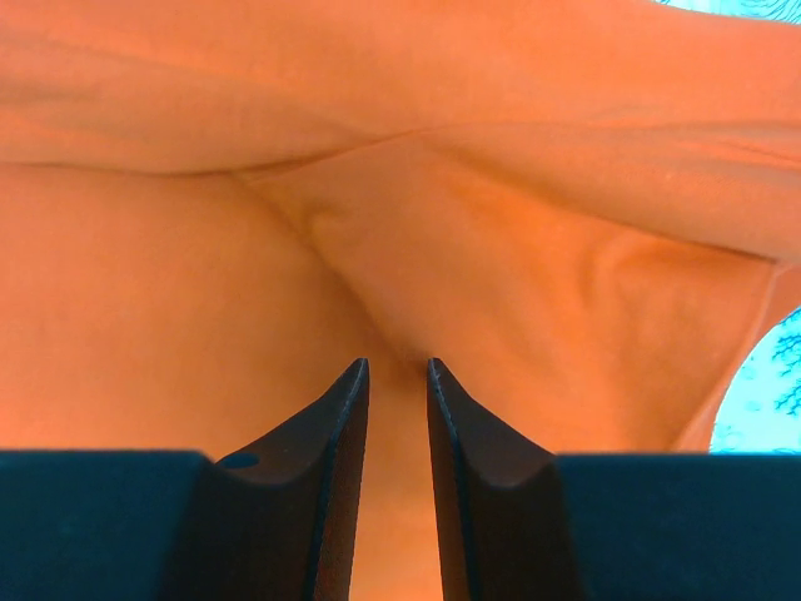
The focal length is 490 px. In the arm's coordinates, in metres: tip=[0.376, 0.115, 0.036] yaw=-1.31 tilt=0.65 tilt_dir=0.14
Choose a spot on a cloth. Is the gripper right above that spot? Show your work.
Cloth: pixel (538, 194)
Going straight down, the gripper lands at: (392, 351)
Error right in the picture: about 0.046 m
Error up in the picture: about 0.052 m
Picture right, in the arm's axes = (cos(yaw), sin(yaw)) = (cos(-1.31), sin(-1.31)) = (0.258, -0.966)
Picture up, in the arm's axes = (-sin(yaw), cos(yaw)) = (0.966, 0.258)
Move = error right * picture right + error up * picture up = 0.046 * (0.258, -0.966) + 0.052 * (0.966, 0.258) = (0.062, -0.031) m
Goal = tip + move = (0.376, 0.115) + (0.062, -0.031) = (0.438, 0.084) m
Length of the move = sqrt(0.062^2 + (-0.031)^2) = 0.069 m
Lined up (within 0.02 m)? 0.069 >= 0.02, so no
